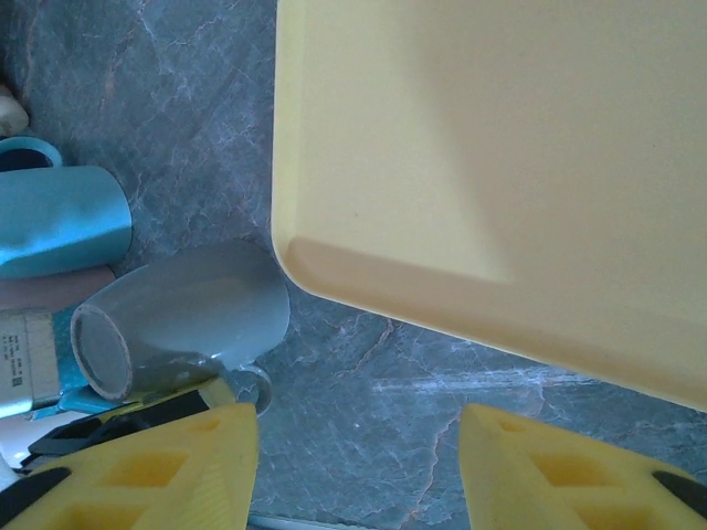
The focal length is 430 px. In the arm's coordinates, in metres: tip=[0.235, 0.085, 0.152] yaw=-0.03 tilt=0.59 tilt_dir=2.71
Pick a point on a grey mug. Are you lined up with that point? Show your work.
Grey mug: at (188, 315)
Where the gripper would land: (507, 279)
Offset right in the image ≈ -0.145 m
Offset up in the image ≈ -0.024 m
Image right, in the arm's axes = (cos(yaw), sin(yaw)) = (cos(-0.03), sin(-0.03)) = (1.000, -0.030)
Image up, in the arm's axes = (-sin(yaw), cos(yaw)) = (0.030, 1.000)
Move = offset right · image right + offset up · image up = -0.145 · (1.000, -0.030) + (-0.024) · (0.030, 1.000) = (-0.146, -0.020) m
Target = tip + move = (0.235, 0.085) + (-0.146, -0.020) = (0.089, 0.065) m
Length of the move = √((-0.146)² + (-0.020)²) = 0.147 m
Lined up (within 0.02 m)? 0.147 ≥ 0.02, so no
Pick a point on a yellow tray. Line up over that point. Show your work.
Yellow tray: at (497, 166)
Where the gripper would land: (507, 279)
Offset right in the image ≈ -0.008 m
Offset up in the image ≈ 0.053 m
Image right, in the arm's axes = (cos(yaw), sin(yaw)) = (cos(-0.03), sin(-0.03)) = (1.000, -0.030)
Image up, in the arm's axes = (-sin(yaw), cos(yaw)) = (0.030, 1.000)
Move = offset right · image right + offset up · image up = -0.008 · (1.000, -0.030) + 0.053 · (0.030, 1.000) = (-0.006, 0.053) m
Target = tip + move = (0.235, 0.085) + (-0.006, 0.053) = (0.229, 0.138) m
Length of the move = √((-0.006)² + 0.053²) = 0.053 m
Lined up to begin with (within 0.02 m)? 0.053 ≥ 0.02, so no
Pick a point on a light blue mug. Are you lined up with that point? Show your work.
Light blue mug: at (61, 219)
Where the gripper would land: (507, 279)
Offset right in the image ≈ -0.297 m
Offset up in the image ≈ 0.014 m
Image right, in the arm's axes = (cos(yaw), sin(yaw)) = (cos(-0.03), sin(-0.03)) = (1.000, -0.030)
Image up, in the arm's axes = (-sin(yaw), cos(yaw)) = (0.030, 1.000)
Move = offset right · image right + offset up · image up = -0.297 · (1.000, -0.030) + 0.014 · (0.030, 1.000) = (-0.297, 0.023) m
Target = tip + move = (0.235, 0.085) + (-0.297, 0.023) = (-0.062, 0.108) m
Length of the move = √((-0.297)² + 0.023²) = 0.298 m
Lined up (within 0.02 m)? 0.298 ≥ 0.02, so no
